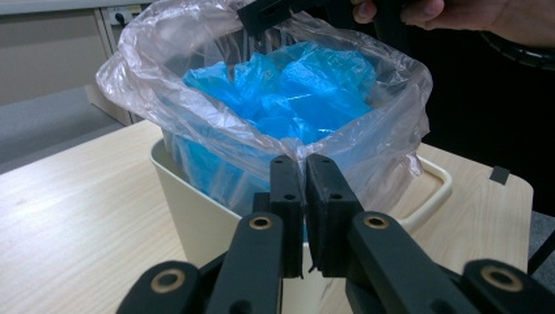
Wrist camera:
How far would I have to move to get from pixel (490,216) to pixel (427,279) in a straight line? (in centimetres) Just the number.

40.7

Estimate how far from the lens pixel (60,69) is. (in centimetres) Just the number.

136.6

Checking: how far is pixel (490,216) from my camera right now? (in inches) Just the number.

14.5

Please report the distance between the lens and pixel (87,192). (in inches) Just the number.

14.7

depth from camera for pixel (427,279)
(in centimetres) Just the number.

5.3

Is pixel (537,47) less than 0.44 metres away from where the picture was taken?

yes

